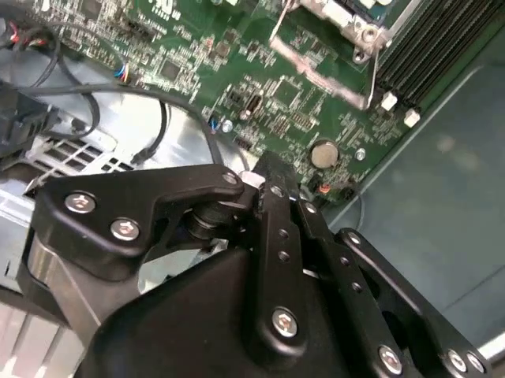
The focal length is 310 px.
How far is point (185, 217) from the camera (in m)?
0.11
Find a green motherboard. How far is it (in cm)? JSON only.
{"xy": [260, 87], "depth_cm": 21.6}
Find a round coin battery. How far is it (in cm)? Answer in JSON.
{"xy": [323, 153], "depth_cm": 23.1}
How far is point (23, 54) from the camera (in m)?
0.21
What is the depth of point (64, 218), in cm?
6.7
